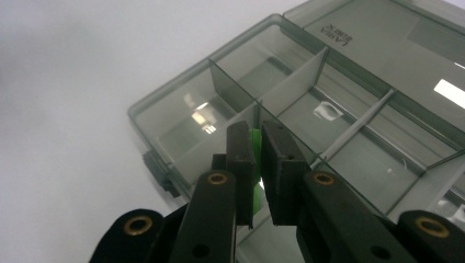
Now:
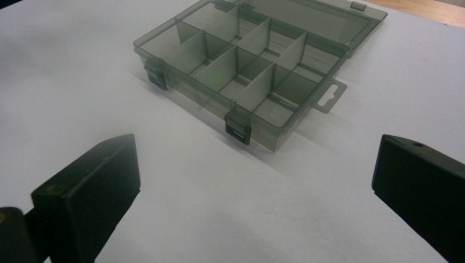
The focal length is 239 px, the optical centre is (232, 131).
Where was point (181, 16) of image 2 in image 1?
[219, 55]
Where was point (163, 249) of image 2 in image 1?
out of view
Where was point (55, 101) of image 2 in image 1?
[9, 174]
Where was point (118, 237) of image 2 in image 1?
out of view
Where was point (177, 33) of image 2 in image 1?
[208, 80]
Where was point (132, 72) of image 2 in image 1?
[130, 137]
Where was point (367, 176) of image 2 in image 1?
out of view
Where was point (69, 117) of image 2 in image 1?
[21, 216]
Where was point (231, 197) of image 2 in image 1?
out of view
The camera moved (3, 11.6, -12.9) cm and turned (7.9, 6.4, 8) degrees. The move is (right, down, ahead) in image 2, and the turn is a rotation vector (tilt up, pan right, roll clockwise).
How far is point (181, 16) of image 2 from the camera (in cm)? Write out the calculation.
In image 1: (219, 55)
Lens distortion: small
With the camera's turn undone = (219, 55) rotated by (-7.9, -6.4, -8) degrees = (185, 93)
Shift in y = 93 - 16 = 77 px
Pixels from centre = 93 - 131 = -38 px
Depth = (focal length × move down - pixels from centre × move ahead) / shift = (239 × 11.6 - (-38) × (-12.9)) / 77 = (2772.4 - 490.2) / 77 = 2282.2 / 77 = 29.6 cm
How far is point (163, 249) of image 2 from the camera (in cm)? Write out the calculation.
In image 1: out of view, so can't triangulate
Estimated depth ≈ 18.3 cm
